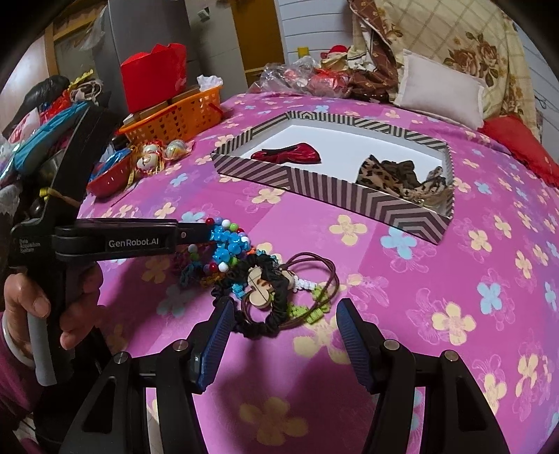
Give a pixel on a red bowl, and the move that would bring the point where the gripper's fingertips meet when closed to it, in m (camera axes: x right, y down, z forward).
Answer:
(108, 178), offset (-0.371, -0.186, 0.205)

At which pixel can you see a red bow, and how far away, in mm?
(290, 154), 299 mm

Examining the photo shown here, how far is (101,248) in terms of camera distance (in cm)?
9.2

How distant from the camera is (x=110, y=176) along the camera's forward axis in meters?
0.333

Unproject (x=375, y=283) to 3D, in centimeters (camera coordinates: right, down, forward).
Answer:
(7.7, 2.9, 16.5)

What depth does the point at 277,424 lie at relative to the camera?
10.6 centimetres

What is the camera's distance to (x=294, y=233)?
0.705 ft

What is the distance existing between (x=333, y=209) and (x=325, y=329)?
133mm

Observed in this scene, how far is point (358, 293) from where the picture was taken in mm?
162

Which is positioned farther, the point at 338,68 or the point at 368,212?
the point at 338,68

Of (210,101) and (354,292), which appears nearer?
(354,292)

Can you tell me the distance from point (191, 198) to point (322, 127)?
29.3 cm

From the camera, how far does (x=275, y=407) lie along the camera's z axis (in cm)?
11.5

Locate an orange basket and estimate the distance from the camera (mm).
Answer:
(182, 108), 432 mm

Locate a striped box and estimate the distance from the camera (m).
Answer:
(314, 185), 0.226 m

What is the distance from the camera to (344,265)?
0.181 metres

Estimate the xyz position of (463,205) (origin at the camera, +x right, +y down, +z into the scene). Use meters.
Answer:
(0.244, -0.058, 0.209)

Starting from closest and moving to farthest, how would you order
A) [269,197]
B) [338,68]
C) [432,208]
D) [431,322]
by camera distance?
1. [431,322]
2. [432,208]
3. [269,197]
4. [338,68]

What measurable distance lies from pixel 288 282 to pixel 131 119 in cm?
60.0

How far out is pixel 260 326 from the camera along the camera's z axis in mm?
147

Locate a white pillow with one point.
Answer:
(440, 91)

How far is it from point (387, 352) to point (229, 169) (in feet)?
0.996

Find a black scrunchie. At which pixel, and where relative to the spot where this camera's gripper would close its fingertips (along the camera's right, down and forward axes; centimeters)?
(269,297), offset (-1.0, -0.1, 2.5)
